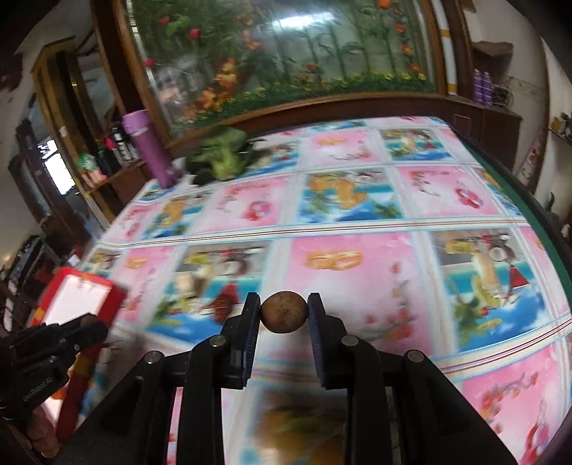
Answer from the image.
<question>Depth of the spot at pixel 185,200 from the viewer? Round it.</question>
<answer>The depth is 15 in.</answer>
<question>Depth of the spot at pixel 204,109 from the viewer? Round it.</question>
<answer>The depth is 43 in.</answer>
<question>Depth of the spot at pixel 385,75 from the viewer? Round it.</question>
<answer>The depth is 34 in.</answer>
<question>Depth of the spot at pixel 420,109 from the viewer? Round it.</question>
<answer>The depth is 34 in.</answer>
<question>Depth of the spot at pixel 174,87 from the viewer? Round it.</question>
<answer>The depth is 40 in.</answer>
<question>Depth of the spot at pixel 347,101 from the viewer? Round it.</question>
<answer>The depth is 37 in.</answer>
